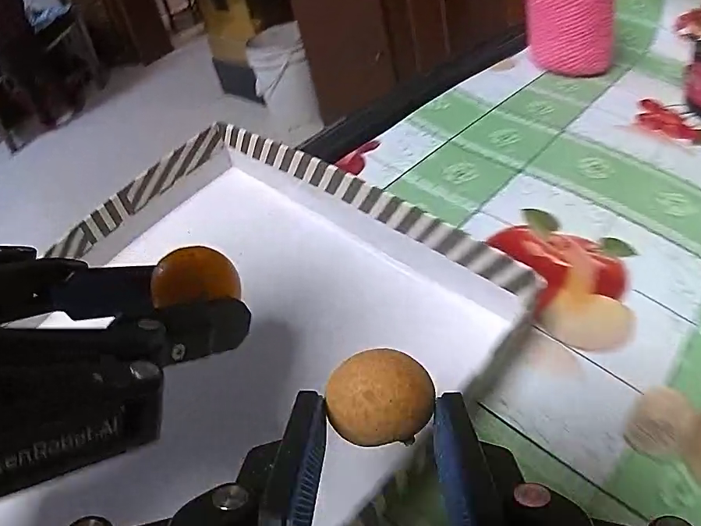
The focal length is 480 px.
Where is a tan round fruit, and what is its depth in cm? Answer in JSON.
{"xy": [380, 398], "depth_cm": 11.4}
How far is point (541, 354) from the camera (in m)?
0.203
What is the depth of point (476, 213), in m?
0.269
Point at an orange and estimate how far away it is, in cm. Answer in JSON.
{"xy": [196, 277], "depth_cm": 16.3}
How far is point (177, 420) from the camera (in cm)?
19.9
